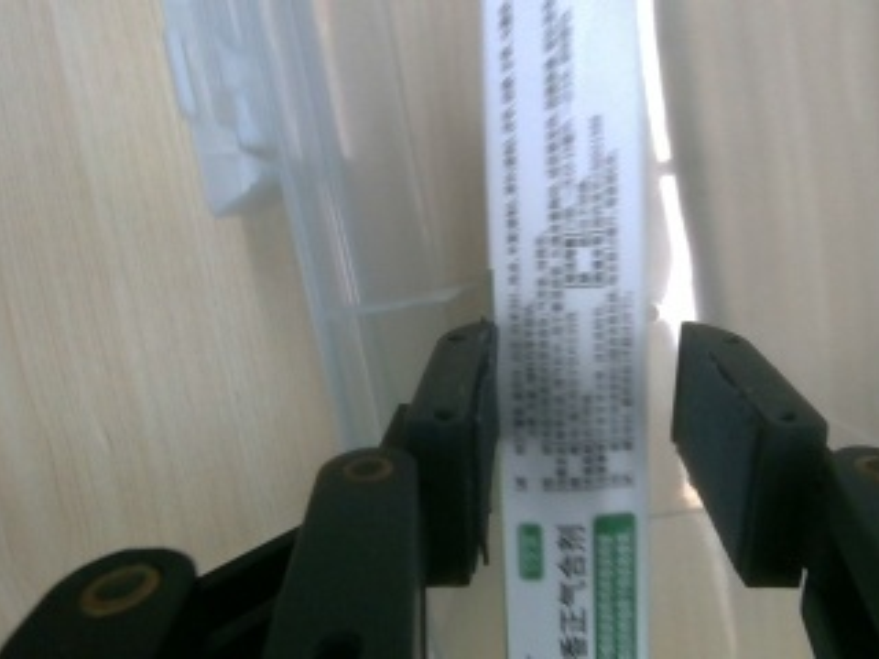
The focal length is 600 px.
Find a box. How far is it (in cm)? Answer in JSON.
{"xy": [567, 275], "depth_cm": 8.4}
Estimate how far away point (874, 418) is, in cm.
21.2
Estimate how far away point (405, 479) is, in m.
0.068
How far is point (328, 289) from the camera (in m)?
0.202
